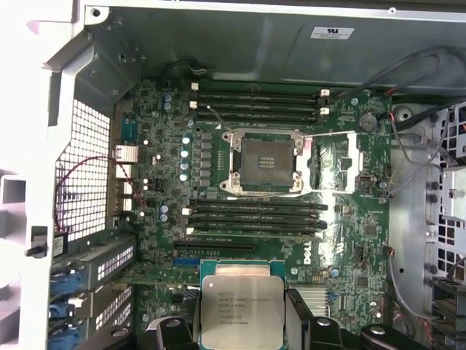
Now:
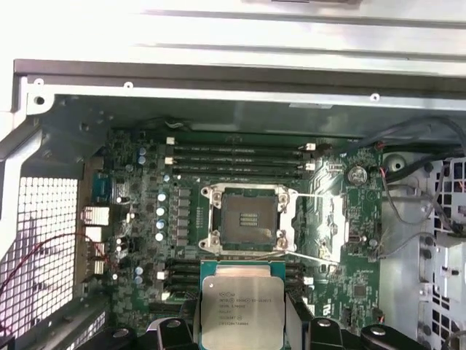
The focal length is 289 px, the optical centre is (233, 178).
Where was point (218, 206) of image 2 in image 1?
[238, 150]
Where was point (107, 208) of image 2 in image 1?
[136, 147]
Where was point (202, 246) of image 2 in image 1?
[223, 187]
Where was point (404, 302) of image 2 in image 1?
[412, 243]
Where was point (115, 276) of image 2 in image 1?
[142, 214]
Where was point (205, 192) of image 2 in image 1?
[226, 136]
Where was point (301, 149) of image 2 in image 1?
[315, 96]
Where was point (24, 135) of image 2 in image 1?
[78, 49]
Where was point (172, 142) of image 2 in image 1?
[197, 87]
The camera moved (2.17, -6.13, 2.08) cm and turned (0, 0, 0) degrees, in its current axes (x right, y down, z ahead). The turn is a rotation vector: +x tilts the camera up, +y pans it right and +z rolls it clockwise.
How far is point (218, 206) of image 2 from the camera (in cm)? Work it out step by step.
Match in image 1: (238, 150)
Lens distortion: small
Corrected for the turn = (238, 150) rotated by (0, 0, 0) degrees = (238, 150)
Shift in y = 150 − 206 = -56 px
Pixels from centre = 150 − 178 = -28 px
Depth = (focal length × move down − pixels from centre × move ahead) ÷ shift = (289 × (-6.13) − (-28) × 2.08) ÷ (-56) = (-1771.57 − (-58.24)) ÷ (-56) = -1713.33 ÷ (-56) = 30.6 cm
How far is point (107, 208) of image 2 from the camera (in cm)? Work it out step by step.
Match in image 1: (136, 147)
Lens distortion: small
Corrected for the turn = (136, 147) rotated by (0, 0, 0) degrees = (136, 147)
Shift in y = 147 − 208 = -61 px
Pixels from centre = 147 − 178 = -31 px
Depth = (focal length × move down − pixels from centre × move ahead) ÷ shift = (289 × (-6.13) − (-31) × 2.08) ÷ (-61) = (-1771.57 − (-64.48)) ÷ (-61) = -1707.09 ÷ (-61) = 28.0 cm
